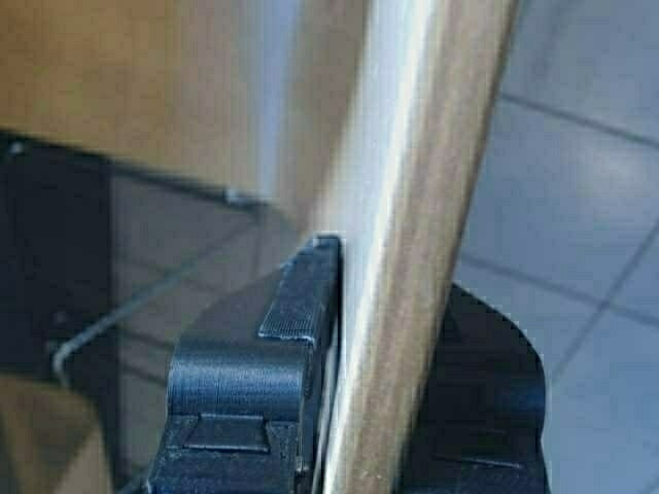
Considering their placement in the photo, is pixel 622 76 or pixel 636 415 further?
pixel 636 415

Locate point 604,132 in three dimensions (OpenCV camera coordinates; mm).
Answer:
(353, -141, 943)

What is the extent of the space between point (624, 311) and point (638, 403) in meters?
0.231

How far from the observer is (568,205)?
1.025m

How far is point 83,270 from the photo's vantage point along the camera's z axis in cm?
135.3

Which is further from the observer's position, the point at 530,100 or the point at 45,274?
the point at 45,274

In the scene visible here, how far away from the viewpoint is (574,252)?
1.072 m

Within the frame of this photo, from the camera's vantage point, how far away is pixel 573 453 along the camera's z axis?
135.0 cm

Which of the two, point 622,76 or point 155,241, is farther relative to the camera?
point 155,241

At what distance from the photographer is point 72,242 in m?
1.300

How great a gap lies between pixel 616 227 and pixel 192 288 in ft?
2.596

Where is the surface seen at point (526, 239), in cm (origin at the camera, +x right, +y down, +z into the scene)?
(27.5, 1.4, 108.0)

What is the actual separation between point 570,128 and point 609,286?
29.8 cm

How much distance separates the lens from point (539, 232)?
3.500ft

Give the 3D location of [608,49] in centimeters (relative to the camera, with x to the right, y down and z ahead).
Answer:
(33.3, -24.1, 87.7)

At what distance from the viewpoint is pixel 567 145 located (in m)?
0.968

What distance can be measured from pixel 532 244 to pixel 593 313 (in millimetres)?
174

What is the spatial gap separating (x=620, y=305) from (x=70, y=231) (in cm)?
102.1

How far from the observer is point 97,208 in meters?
1.228

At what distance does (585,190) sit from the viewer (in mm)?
1004

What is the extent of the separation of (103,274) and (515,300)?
0.816 metres
